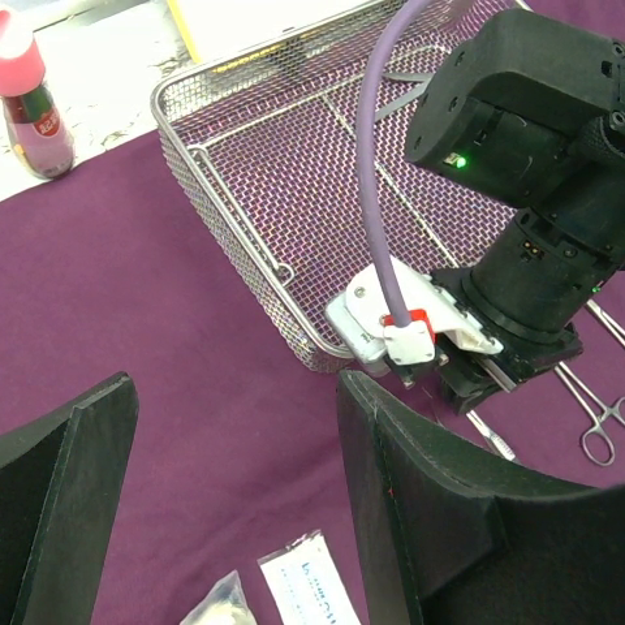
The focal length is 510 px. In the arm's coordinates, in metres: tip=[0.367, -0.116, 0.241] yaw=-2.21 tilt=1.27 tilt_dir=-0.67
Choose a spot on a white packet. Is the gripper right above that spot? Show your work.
White packet: at (224, 604)
Where the gripper would land: (211, 467)
Error right in the picture ≈ 0.010 m
Error up in the picture ≈ -0.082 m
Picture right, in the arm's axes = (cos(yaw), sin(yaw)) = (cos(-2.21), sin(-2.21)) = (-0.597, -0.803)
Picture up, in the arm's axes = (-sin(yaw), cos(yaw)) = (0.803, -0.597)
Move = error right × picture right + error up × picture up = 0.010 × (-0.597, -0.803) + (-0.082) × (0.803, -0.597) = (-0.072, 0.041) m
Goal = tip + move = (0.367, -0.116) + (-0.072, 0.041) = (0.295, -0.075) m
Length of the move = √((-0.072)² + 0.041²) = 0.083 m
Lined up (within 0.02 m)? 0.083 ≥ 0.02, so no
